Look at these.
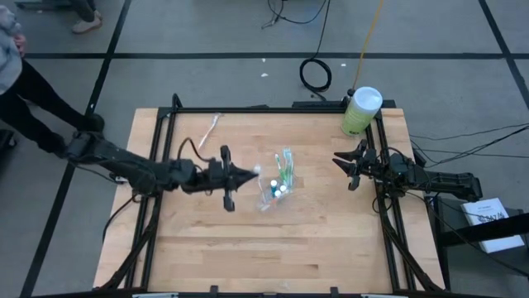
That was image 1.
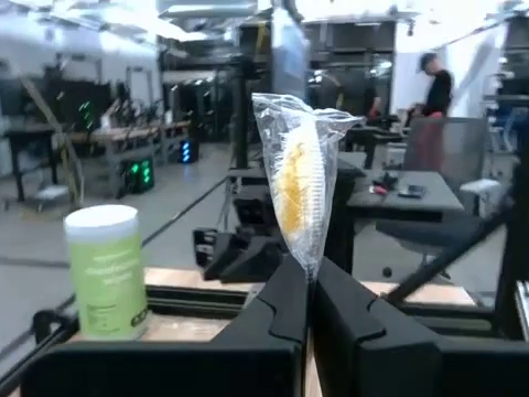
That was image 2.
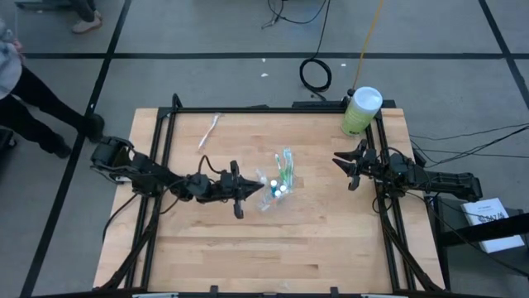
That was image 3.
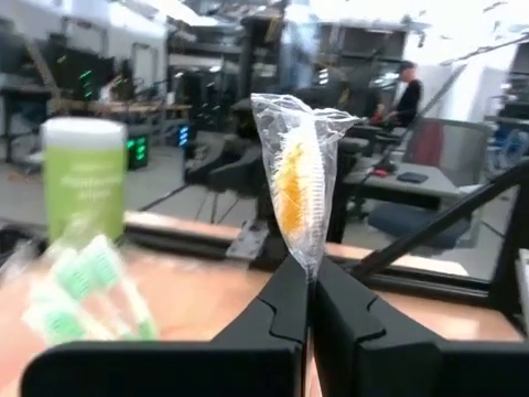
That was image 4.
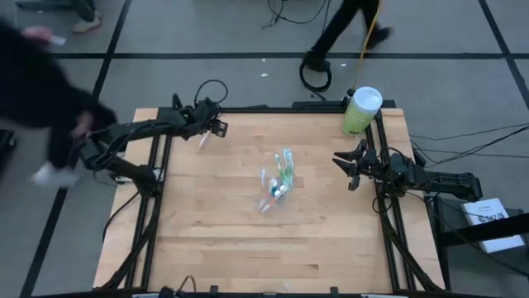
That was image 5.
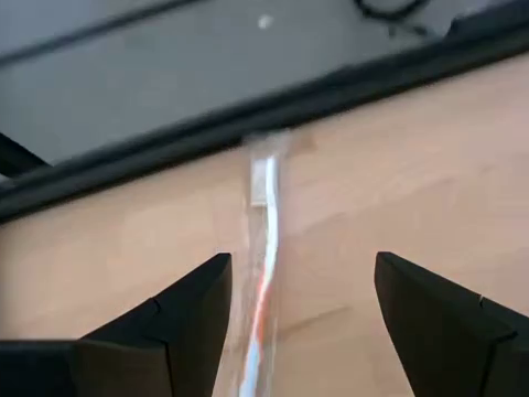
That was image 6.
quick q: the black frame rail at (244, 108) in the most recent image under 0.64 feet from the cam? nope
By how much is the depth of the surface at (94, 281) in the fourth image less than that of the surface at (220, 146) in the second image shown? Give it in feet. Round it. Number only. 17
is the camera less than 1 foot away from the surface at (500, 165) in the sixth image yep
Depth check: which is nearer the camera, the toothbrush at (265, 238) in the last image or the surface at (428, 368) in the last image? surface at (428, 368) in the last image
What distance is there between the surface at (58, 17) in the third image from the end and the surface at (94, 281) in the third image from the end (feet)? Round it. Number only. 17
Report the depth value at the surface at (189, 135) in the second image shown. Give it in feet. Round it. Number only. 18
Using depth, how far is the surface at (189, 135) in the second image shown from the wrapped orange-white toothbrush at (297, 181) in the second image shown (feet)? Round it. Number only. 18
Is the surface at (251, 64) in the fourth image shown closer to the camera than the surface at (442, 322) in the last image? nope
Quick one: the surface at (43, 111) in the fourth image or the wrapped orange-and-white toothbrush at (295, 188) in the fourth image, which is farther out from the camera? surface at (43, 111) in the fourth image
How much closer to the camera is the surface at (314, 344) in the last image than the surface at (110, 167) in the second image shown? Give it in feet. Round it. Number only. 15
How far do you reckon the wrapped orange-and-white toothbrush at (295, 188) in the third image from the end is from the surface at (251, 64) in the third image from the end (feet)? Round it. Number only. 4
